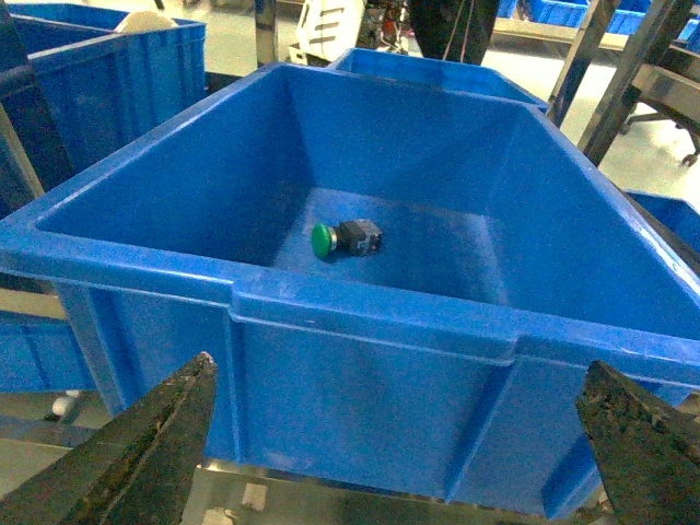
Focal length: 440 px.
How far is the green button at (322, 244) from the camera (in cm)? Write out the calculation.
Actual size ~ 3.9 cm
Opposite edges: (322, 223), (322, 257)
Size in pixels = 257 - 223 = 34 px
Depth = focal length * actual size / size in pixels = 440 * 3.9 / 34 = 50.5 cm
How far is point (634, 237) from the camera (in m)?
0.270
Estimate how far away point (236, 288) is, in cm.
17.3
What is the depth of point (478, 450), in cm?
23.3
